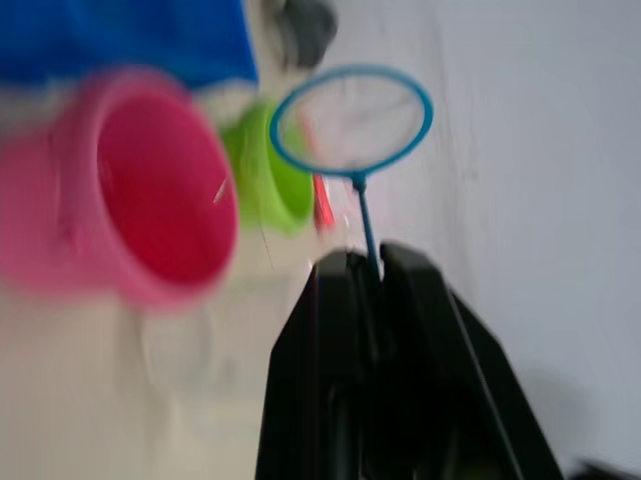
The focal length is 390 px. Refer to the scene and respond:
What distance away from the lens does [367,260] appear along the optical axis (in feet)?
0.287

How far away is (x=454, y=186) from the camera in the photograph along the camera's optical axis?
2.604 ft

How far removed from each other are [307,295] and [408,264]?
0.020 m

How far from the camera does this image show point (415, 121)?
187mm

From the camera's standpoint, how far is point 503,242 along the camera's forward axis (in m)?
0.791

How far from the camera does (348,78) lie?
7.55 inches

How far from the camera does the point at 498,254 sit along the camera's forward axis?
2.611 feet

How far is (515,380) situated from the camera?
0.062 m

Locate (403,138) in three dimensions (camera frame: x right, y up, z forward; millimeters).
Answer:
(38, 45, 180)

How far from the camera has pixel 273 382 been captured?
2.48 inches

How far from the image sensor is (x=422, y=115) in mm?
191

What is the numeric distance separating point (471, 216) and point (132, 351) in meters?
0.701

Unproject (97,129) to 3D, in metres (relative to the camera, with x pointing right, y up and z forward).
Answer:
(-0.079, 0.038, 0.138)

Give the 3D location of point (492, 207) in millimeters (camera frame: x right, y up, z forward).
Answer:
(346, 59, 787)
